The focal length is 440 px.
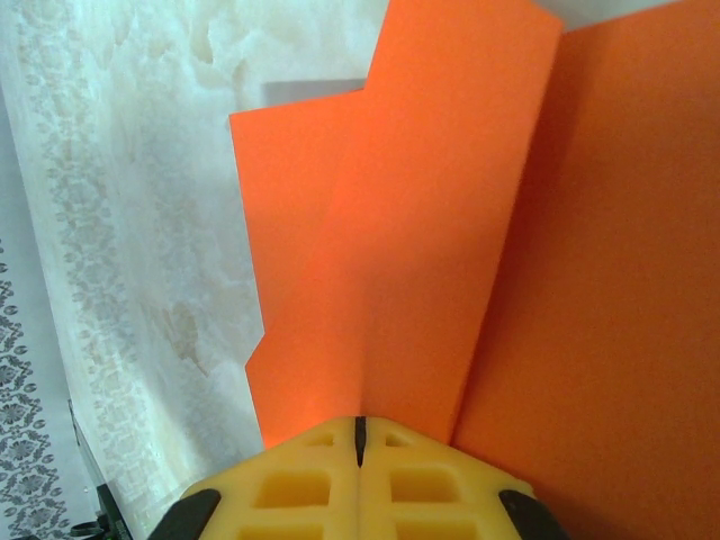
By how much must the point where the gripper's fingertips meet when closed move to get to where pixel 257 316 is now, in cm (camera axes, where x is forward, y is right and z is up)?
(3.4, -3.0, 2.3)

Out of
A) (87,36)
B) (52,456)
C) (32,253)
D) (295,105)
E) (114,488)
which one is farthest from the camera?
(52,456)

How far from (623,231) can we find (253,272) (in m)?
0.094

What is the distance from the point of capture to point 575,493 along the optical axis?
62 millimetres

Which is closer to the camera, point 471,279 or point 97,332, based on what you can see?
point 471,279

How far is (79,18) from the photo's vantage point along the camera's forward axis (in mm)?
207

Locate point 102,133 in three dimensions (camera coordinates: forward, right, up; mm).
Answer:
(216, -127, 70)

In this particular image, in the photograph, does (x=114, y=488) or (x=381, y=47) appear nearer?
(x=381, y=47)

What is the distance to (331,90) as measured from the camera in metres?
0.084

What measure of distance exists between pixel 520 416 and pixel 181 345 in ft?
0.509

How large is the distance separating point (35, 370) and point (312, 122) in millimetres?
724

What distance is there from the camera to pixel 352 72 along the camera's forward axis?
0.259ft

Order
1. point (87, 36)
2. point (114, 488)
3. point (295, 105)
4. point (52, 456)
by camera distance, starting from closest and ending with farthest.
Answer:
point (295, 105)
point (87, 36)
point (114, 488)
point (52, 456)

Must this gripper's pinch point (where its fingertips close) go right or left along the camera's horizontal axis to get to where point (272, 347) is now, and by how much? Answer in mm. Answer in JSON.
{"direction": "left", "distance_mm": 23}

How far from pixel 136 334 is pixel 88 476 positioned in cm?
55.4

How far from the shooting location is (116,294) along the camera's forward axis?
0.261m

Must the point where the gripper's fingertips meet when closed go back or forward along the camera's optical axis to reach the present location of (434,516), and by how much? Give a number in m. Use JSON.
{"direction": "back", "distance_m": 0.035}

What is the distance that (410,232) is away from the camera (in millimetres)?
72

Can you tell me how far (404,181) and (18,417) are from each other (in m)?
0.772

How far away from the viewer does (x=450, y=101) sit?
61 millimetres

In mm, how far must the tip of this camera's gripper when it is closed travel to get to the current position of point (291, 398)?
27

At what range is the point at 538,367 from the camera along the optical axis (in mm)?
62

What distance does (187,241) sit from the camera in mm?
157

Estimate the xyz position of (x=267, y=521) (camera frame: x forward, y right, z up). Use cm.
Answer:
(5.9, -1.2, -3.3)

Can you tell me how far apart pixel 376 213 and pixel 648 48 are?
4.3 cm

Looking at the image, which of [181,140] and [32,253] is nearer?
[181,140]

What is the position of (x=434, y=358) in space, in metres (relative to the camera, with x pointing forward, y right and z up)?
(0.075, 0.013, -0.014)
